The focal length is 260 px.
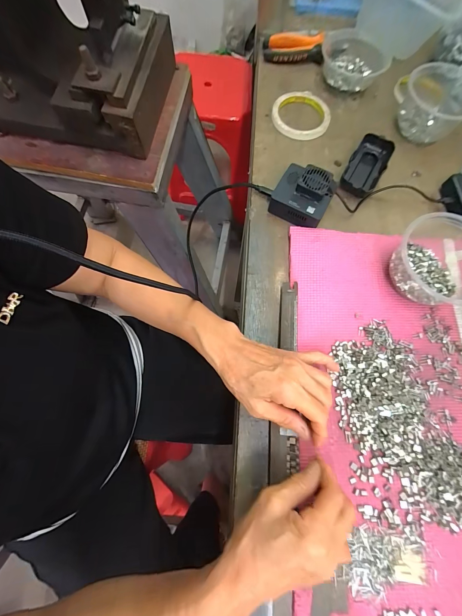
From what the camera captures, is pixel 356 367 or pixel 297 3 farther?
pixel 297 3

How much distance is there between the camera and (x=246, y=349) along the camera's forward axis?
0.273 meters

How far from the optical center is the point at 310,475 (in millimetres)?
248

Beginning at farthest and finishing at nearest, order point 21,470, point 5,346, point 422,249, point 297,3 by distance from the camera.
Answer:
point 297,3, point 422,249, point 21,470, point 5,346

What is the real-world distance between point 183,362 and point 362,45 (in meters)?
0.692

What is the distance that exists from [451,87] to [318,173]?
0.350m

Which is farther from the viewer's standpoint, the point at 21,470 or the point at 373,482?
the point at 373,482

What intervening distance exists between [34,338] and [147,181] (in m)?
0.324

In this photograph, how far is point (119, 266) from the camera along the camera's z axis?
0.315m

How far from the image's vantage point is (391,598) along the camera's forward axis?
0.834ft

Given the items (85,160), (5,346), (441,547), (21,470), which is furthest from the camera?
(85,160)

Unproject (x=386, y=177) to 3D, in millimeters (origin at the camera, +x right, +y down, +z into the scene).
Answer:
(238, -199, 396)

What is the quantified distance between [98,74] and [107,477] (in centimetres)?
58.0

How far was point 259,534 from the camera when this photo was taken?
0.692 ft

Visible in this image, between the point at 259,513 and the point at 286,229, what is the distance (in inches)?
13.24

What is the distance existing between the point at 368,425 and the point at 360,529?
10.2 cm

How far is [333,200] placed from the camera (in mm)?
386

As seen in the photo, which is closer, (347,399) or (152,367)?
(347,399)

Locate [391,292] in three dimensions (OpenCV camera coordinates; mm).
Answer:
(217, -21, 348)

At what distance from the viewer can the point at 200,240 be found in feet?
3.794

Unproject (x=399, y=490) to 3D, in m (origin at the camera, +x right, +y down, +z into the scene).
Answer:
(0.183, 0.198, 0.280)

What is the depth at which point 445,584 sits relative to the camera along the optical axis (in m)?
0.259

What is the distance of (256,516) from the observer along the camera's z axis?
0.727 ft
